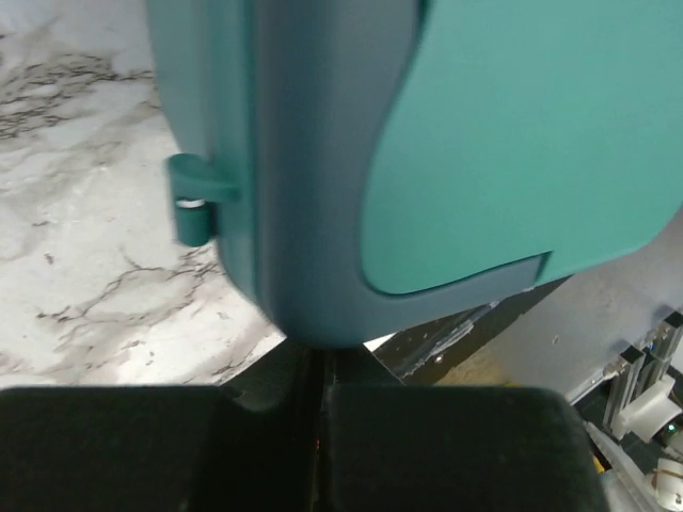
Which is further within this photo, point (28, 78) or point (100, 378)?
point (100, 378)

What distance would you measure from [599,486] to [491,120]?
0.220 ft

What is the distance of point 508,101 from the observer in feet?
0.261

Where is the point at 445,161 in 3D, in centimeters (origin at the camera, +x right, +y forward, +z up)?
(1.9, 8.0, 1.9)

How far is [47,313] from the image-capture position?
219mm

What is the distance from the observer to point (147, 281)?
0.775 feet

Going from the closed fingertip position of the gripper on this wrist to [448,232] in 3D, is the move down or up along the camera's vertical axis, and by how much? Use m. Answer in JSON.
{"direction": "up", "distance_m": 0.025}

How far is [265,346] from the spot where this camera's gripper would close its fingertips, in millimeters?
177

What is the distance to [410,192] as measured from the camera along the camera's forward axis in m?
0.080

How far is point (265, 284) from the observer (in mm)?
83

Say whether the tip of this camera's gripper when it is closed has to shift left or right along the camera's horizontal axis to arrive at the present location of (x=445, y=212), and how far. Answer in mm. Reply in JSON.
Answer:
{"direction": "right", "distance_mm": 28}

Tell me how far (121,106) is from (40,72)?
0.098 ft

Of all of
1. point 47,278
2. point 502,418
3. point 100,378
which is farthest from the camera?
point 100,378

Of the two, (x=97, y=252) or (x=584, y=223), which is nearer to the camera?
(x=584, y=223)

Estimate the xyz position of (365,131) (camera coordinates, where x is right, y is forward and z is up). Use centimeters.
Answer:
(0.3, 6.8, 2.1)

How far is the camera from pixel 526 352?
558 millimetres

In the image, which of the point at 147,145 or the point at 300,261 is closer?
the point at 300,261

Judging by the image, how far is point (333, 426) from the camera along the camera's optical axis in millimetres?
32

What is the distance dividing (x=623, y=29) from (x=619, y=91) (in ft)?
0.047

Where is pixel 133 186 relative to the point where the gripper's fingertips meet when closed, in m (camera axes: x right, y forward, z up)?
(-0.097, 0.055, 0.056)

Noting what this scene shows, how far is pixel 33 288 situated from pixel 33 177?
0.061m

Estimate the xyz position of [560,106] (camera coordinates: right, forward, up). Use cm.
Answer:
(4.5, 8.7, 3.3)

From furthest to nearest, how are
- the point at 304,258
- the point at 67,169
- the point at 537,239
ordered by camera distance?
the point at 67,169
the point at 537,239
the point at 304,258

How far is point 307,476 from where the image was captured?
0.070 m

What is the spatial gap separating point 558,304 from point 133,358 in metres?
0.475

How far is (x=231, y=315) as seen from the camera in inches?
11.03

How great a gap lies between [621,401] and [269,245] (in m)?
1.123
